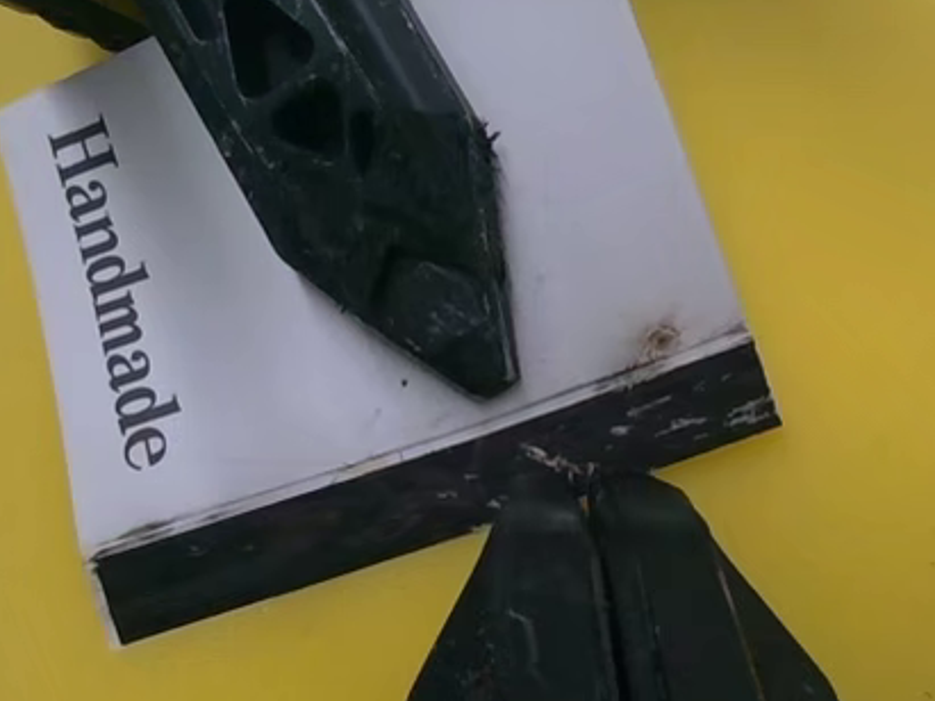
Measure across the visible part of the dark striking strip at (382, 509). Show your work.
Real span: about 8.3 cm
Edge pixels: (104, 601), (768, 384)
Span in the image = sqrt((768 - 104)^2 + (601 - 384)^2) = 699 px
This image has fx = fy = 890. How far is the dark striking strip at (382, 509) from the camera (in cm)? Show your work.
Distance = focal length * real span / span in the image = 890 * 8.3 / 699 = 10.6 cm
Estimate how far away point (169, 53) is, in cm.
10.3
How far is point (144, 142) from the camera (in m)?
0.115
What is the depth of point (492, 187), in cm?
10.4
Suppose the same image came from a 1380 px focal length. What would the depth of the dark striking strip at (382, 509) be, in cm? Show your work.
Distance = focal length * real span / span in the image = 1380 * 8.3 / 699 = 16.4 cm
